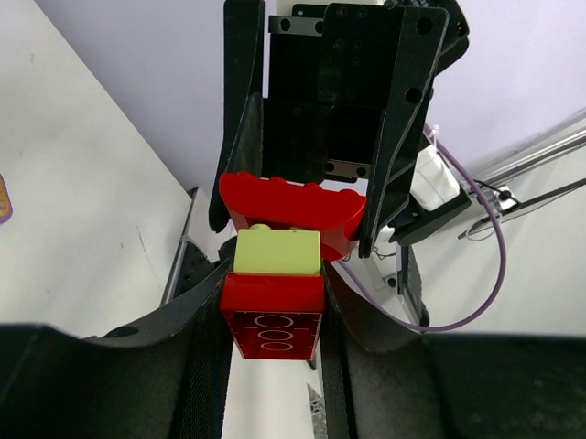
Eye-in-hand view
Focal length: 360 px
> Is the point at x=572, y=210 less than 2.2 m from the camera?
yes
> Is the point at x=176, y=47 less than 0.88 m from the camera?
yes
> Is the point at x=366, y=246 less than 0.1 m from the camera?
no
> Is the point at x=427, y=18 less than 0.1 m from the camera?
no
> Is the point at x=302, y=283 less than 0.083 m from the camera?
no
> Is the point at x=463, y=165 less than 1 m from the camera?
yes
